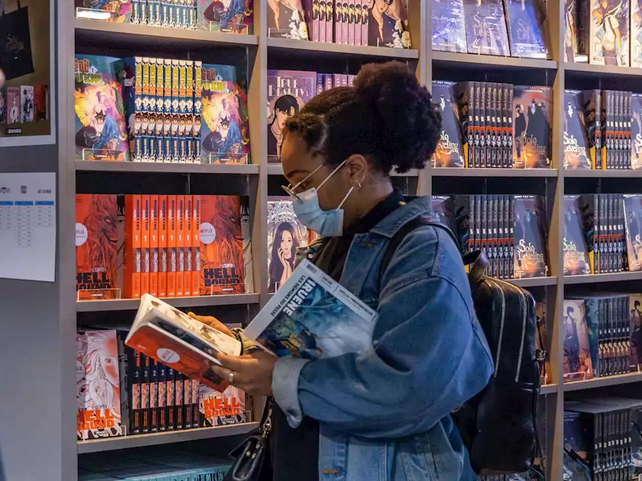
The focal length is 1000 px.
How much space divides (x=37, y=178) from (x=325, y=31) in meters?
1.08

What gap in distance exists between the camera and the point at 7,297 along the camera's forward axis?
2.72 metres

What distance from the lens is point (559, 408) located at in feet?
11.9

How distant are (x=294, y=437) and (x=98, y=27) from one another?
126 cm

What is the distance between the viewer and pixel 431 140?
2.16 m

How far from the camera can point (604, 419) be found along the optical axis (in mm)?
3765

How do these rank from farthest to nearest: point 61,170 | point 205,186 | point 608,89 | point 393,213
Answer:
point 608,89 > point 205,186 > point 61,170 > point 393,213

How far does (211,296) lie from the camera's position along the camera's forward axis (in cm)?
289

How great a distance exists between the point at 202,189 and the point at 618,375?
1.77 m

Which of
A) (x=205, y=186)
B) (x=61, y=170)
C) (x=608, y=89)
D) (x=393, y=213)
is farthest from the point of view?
(x=608, y=89)

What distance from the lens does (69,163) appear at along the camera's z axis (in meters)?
2.58

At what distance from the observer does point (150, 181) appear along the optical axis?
3204 mm

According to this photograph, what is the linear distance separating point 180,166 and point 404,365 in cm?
116

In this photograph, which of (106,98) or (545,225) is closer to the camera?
(106,98)

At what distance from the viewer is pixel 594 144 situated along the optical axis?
3768 mm

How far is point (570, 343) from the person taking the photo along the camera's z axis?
146 inches

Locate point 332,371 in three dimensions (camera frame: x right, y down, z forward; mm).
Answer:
(23, 259, 1966)

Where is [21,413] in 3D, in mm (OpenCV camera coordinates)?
(-822, 476, 2747)

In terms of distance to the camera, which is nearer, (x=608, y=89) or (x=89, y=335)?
(x=89, y=335)

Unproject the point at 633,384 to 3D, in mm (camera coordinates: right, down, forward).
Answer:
(1285, 592, 4075)

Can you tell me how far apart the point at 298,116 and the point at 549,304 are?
181 centimetres

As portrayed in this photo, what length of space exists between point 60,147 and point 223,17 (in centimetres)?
69

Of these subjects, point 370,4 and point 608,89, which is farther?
point 608,89
